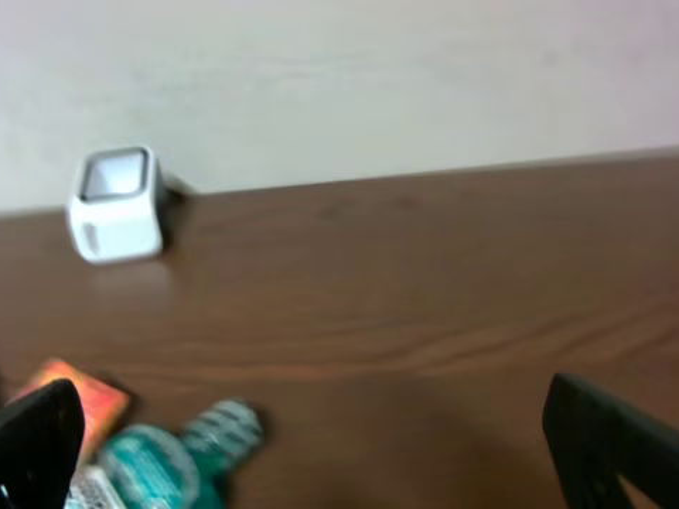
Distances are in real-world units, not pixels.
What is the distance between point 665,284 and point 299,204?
1.190 ft

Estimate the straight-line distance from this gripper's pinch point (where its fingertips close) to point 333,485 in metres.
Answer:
0.182

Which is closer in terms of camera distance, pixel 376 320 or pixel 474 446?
pixel 474 446

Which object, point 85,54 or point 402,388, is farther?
point 85,54

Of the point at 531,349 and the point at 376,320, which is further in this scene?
the point at 376,320

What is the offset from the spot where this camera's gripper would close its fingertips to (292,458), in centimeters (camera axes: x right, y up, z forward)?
(-2.1, -8.5, 17.1)

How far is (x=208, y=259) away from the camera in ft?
1.513

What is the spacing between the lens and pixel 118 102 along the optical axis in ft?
1.750

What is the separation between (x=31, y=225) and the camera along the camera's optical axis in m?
0.563

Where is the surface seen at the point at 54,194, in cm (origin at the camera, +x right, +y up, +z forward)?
(-38.4, 8.1, 58.9)

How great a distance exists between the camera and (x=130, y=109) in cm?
53.8

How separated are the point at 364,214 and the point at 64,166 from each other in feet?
1.296

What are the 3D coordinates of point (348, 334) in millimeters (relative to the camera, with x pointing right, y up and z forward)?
(7, -61, 355)

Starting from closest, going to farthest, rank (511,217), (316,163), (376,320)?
1. (376,320)
2. (511,217)
3. (316,163)

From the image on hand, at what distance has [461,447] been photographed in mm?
267

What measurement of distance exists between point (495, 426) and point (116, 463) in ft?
0.698

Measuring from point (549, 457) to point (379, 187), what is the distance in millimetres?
377

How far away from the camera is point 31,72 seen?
512mm

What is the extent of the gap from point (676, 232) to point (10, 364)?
1.948 feet

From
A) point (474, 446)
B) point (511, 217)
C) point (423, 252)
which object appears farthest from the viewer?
point (511, 217)

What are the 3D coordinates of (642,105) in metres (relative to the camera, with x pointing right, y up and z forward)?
(0.355, 0.175, 0.560)

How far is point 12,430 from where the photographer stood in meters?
0.069

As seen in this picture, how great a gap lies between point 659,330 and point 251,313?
0.303 meters

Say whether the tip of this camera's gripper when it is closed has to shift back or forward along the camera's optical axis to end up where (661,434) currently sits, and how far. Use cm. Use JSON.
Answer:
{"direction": "back", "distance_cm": 2.5}

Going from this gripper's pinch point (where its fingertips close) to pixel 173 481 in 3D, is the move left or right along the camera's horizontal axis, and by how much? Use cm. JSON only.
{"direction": "left", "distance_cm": 7.4}

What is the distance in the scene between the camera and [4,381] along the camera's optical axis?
0.331 metres

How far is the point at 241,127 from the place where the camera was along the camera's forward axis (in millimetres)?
555
